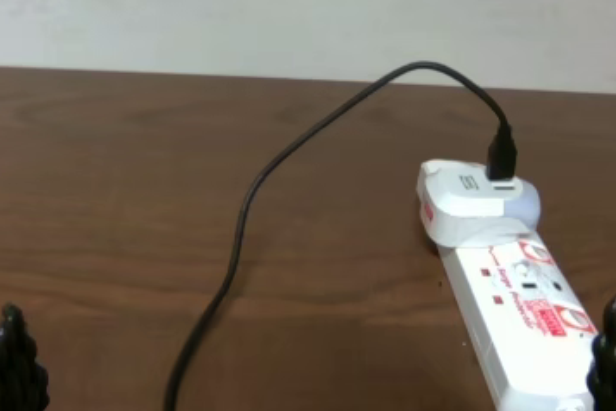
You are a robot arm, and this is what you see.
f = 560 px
please estimate depth for the socket at x=518, y=311
Roughly is fine. Maybe 292 millimetres.
Sideways, where's the socket at x=518, y=311 compared to the fingertips? Roughly is fine. My estimate is 109 millimetres to the right.
